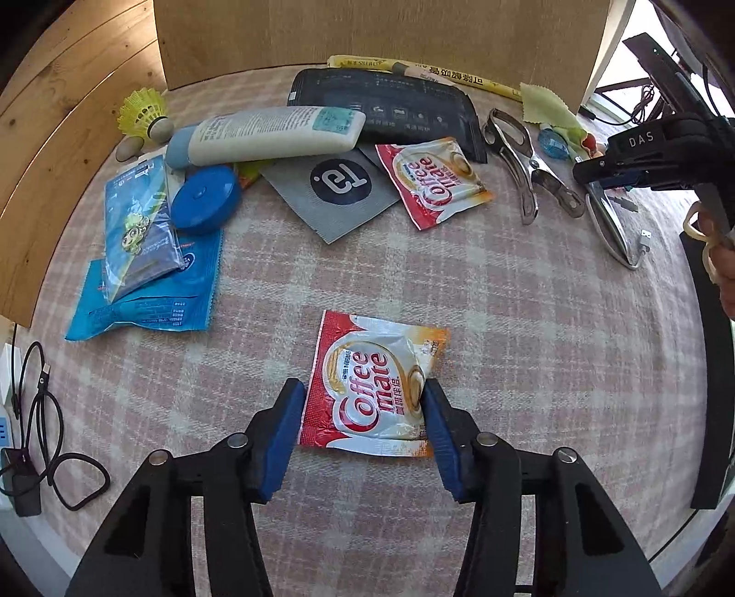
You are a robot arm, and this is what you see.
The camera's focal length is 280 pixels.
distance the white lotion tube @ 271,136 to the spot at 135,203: 107 millimetres
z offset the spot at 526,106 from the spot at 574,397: 73 millimetres
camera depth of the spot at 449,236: 149 millimetres
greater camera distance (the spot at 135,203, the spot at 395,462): The spot at 135,203
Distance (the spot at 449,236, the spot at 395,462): 119 millimetres
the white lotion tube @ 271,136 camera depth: 126 millimetres
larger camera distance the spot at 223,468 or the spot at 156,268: The spot at 156,268
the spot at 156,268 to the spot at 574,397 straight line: 248 millimetres
